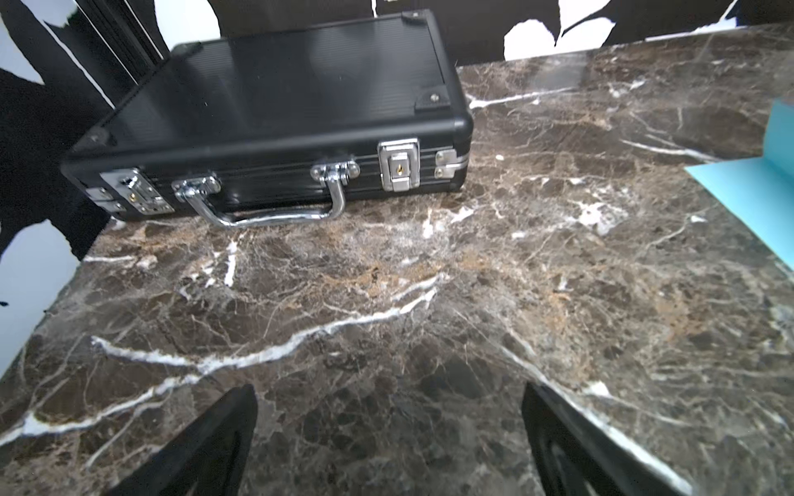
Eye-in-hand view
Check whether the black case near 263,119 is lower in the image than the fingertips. no
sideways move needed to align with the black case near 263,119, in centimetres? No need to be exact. 9 left
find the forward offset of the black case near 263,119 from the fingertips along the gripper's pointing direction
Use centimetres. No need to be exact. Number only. 15
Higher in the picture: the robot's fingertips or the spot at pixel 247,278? the spot at pixel 247,278
